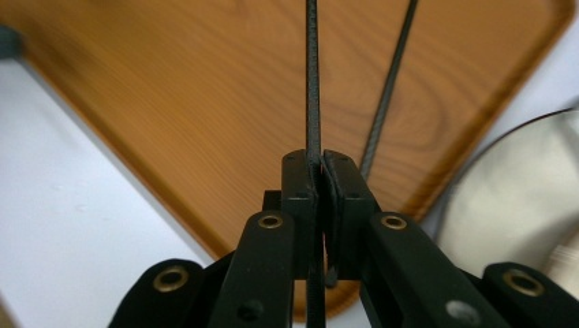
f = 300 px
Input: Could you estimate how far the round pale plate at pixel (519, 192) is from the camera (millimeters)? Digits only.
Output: 144
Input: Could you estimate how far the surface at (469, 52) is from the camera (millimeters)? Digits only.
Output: 180
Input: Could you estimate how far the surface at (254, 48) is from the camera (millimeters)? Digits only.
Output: 194
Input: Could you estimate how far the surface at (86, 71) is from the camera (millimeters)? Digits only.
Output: 199
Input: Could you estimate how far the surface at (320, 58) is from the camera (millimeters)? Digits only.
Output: 188
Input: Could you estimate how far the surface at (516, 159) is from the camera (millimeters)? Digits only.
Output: 141
